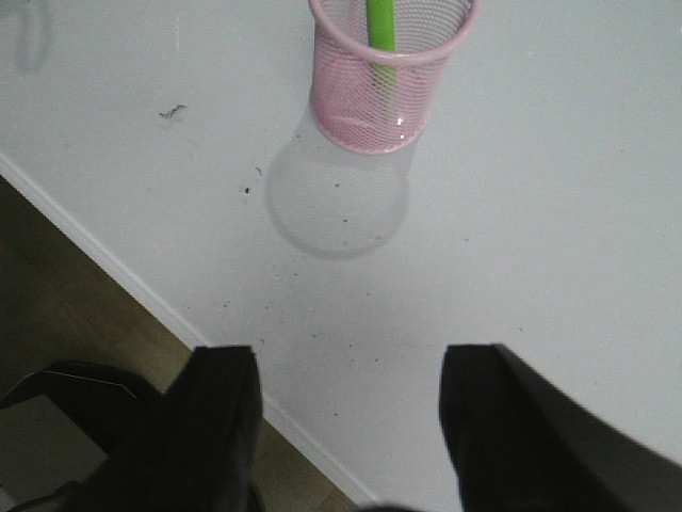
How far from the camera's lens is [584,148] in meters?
0.365

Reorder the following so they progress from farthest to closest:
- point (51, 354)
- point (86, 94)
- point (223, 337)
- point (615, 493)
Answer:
point (51, 354) > point (86, 94) > point (223, 337) > point (615, 493)

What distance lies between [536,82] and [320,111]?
163mm

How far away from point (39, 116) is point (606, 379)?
38.6 centimetres

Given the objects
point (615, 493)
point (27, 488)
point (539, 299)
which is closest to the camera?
point (615, 493)

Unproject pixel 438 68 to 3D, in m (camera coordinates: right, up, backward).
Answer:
(0.054, 0.093, -0.281)

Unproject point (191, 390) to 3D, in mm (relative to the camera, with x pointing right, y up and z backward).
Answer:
(-27, -27, -96)

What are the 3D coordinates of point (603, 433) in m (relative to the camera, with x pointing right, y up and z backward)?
(0.040, -0.029, -0.080)

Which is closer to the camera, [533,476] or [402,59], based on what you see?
[533,476]

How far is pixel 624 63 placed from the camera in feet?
1.288

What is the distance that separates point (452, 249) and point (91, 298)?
86.3 centimetres

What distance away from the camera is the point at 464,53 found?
0.385m

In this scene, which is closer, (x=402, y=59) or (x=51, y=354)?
(x=402, y=59)

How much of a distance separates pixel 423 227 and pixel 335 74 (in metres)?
0.111

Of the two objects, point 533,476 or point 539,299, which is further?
point 539,299

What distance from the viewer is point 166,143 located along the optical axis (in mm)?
341

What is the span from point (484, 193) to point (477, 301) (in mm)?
74

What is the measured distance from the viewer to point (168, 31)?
1.218 ft

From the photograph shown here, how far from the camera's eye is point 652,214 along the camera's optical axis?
1.152ft

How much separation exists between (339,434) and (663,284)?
8.84 inches

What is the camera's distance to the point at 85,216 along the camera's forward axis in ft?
1.050

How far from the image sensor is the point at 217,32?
0.375m

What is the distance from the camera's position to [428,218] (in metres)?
0.338
